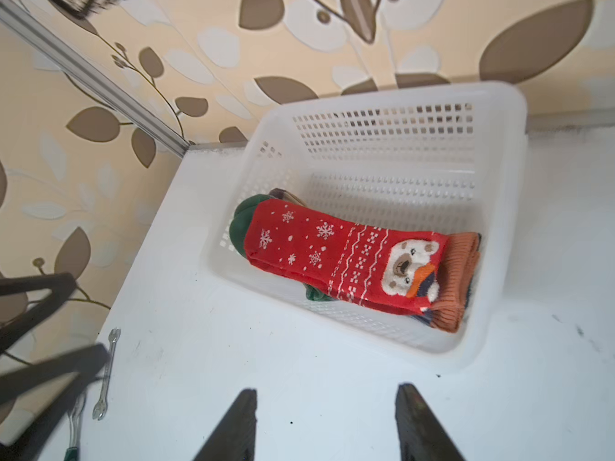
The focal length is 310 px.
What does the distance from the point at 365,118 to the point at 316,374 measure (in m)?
0.297

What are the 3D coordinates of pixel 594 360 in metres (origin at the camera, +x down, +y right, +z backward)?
(0.103, 0.244, -0.251)

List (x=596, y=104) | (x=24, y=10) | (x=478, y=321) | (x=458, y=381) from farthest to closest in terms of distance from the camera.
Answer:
(x=24, y=10) → (x=596, y=104) → (x=458, y=381) → (x=478, y=321)

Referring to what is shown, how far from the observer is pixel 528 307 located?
0.945 ft

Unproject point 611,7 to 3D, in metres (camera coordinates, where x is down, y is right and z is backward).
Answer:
(-0.193, 0.281, -0.277)

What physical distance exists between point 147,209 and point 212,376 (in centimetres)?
48.4

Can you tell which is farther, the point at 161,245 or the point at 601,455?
the point at 161,245

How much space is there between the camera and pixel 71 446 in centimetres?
55.8

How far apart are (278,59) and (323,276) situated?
294 mm

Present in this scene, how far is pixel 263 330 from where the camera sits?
438mm

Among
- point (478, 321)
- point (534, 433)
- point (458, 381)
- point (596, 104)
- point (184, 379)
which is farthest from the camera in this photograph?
point (184, 379)

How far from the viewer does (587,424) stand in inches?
9.41

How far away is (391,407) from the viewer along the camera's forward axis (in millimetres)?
317

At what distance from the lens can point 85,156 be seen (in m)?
0.664

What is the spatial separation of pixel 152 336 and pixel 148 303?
0.065 metres

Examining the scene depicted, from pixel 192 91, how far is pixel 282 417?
0.533m

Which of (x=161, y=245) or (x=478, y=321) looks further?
(x=161, y=245)

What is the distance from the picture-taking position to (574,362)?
25.7 cm

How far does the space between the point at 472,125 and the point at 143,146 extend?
718mm

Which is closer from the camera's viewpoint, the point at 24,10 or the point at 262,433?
the point at 262,433

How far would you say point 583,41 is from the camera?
0.305 metres

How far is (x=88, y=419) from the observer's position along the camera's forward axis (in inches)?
22.14

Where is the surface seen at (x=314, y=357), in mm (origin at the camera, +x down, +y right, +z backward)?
(149, 10, -383)
